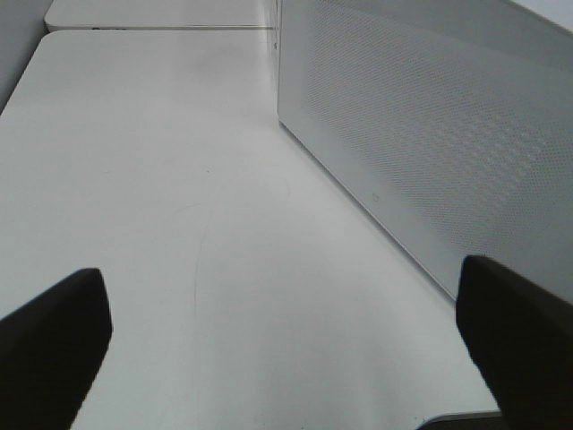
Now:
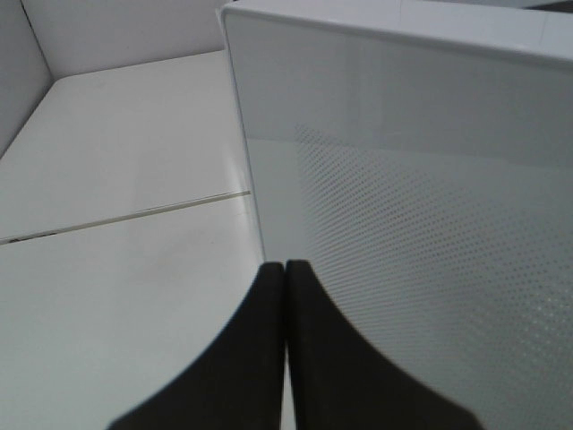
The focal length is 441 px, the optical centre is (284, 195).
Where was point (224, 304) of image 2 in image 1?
[244, 94]
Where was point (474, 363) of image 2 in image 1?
[367, 99]
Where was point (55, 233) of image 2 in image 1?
[125, 29]
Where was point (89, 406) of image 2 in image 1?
[160, 129]
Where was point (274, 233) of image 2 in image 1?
[288, 35]
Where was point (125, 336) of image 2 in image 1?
[180, 99]
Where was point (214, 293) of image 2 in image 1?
[238, 87]
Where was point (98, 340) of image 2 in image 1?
[162, 98]
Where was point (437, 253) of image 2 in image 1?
[361, 41]
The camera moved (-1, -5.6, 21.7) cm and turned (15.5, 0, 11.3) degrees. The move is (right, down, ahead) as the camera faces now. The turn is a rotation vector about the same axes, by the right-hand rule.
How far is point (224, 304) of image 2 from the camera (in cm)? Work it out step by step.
Match in image 1: (244, 94)
Lens distortion: small
Without the rotation = (244, 94) rotated by (-15.5, 0, -11.3) degrees = (238, 224)
Shift in y = 224 - 304 = -80 px
Pixels from centre = 224 - 195 = 29 px
Depth = (focal length * move down - pixels from centre * move ahead) / shift = (441 * (-5.6) - 29 * 21.7) / (-80) = (-2469.6 - 629.3) / (-80) = -3098.9 / (-80) = 38.7 cm
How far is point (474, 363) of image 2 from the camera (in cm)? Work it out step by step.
Match in image 1: (367, 99)
Lens distortion: small
Without the rotation = (367, 99) rotated by (-15.5, 0, -11.3) degrees = (357, 205)
Shift in y = 205 - 363 = -158 px
Pixels from centre = 205 - 195 = 10 px
Depth = (focal length * move down - pixels from centre * move ahead) / shift = (441 * (-5.6) - 10 * 21.7) / (-158) = (-2469.6 - 217) / (-158) = -2686.6 / (-158) = 17.0 cm
